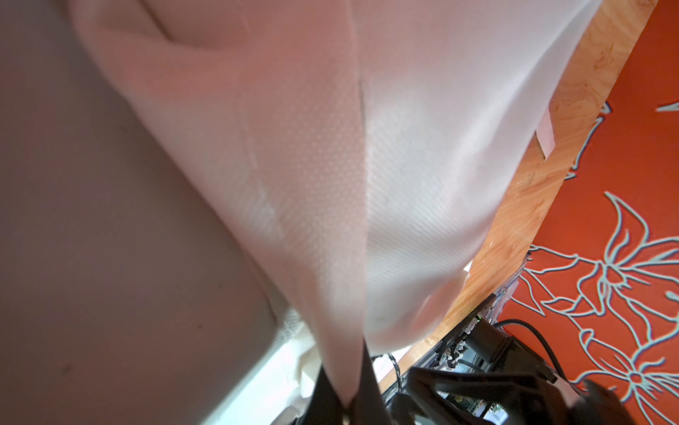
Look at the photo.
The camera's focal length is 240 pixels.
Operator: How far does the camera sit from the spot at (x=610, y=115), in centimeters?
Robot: 49.9 centimeters
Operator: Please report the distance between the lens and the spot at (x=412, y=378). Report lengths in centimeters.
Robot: 15.4 centimeters
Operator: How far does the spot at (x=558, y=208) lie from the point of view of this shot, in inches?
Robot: 23.7 inches
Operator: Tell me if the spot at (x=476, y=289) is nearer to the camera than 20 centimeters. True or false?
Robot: false
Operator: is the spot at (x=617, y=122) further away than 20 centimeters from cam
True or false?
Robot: true
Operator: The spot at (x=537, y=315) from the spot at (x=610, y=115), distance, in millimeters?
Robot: 512 millimeters
